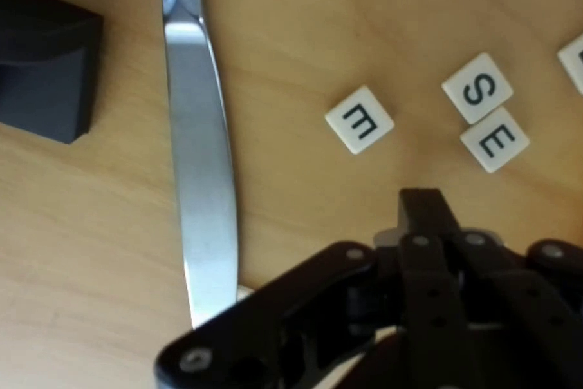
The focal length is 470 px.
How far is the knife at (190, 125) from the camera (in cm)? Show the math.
Actual size ~ 2.0 cm
Endpoints: (171, 128), (226, 122)
Size in the image = sqrt((226 - 171)**2 + (128 - 122)**2) = 55 px
Depth = focal length * actual size / size in the image = 470 * 2.0 / 55 = 17.1 cm
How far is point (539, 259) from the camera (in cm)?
11.8
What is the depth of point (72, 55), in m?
0.148
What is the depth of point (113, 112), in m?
0.169
